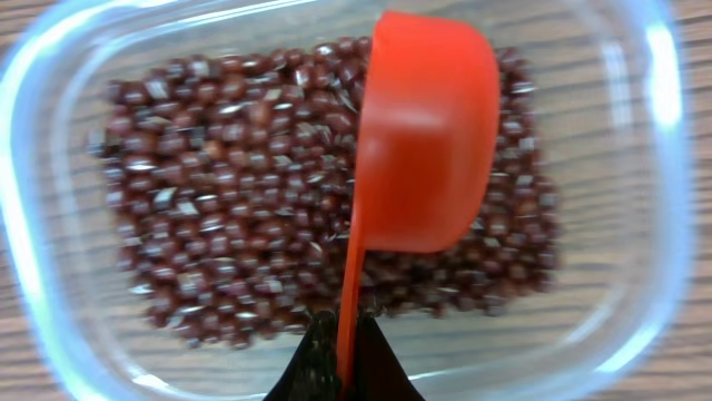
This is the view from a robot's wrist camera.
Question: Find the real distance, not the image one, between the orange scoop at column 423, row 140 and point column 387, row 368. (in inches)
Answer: roughly 2 in

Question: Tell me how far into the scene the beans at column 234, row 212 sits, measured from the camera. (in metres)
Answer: It's roughly 0.11 m from the lens.

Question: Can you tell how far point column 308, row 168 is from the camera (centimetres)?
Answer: Point column 308, row 168 sits about 12 cm away.

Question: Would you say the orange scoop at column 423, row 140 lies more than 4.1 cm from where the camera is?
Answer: yes

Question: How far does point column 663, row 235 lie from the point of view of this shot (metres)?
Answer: The camera is 0.16 m from point column 663, row 235.

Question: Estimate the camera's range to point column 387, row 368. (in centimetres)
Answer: 6 cm.

